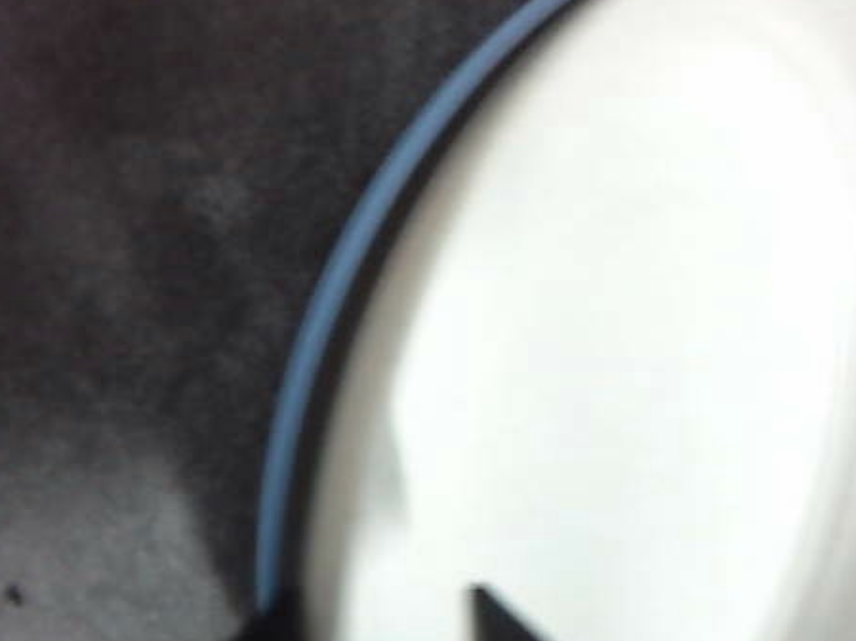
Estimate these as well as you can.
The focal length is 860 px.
1. Do you need to move left to be aligned with the white plate at (664, 365)?
No.
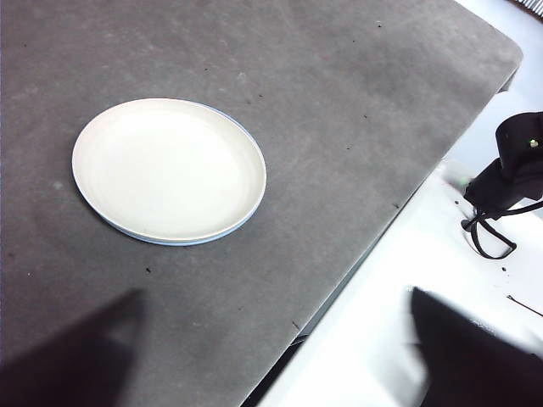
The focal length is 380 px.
2. Do you need to move left to be aligned with the white plate at (168, 170)?
Yes.
